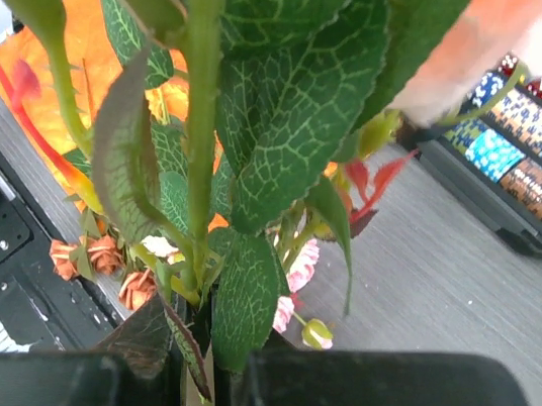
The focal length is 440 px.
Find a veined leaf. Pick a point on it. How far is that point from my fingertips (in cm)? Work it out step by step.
Where the fingertips would meet: at (201, 277), depth: about 14.9 cm
Veined leaf: at (313, 77), depth: about 6.7 cm
Ahead = object depth - fingertip depth = 6.7 - 14.9 = -8.2 cm
Right of the fingertips: about 1.9 cm
Down from the fingertips: about -4.0 cm
Straight-line distance = sqrt(ahead^2 + right^2 + down^2) = sqrt((-8.2)^2 + 1.9^2 + (-4.0)^2) = 9.3 cm
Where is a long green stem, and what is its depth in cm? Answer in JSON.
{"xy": [203, 55], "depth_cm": 6.4}
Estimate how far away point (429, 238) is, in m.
0.479
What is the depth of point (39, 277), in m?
0.534
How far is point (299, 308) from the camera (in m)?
0.474
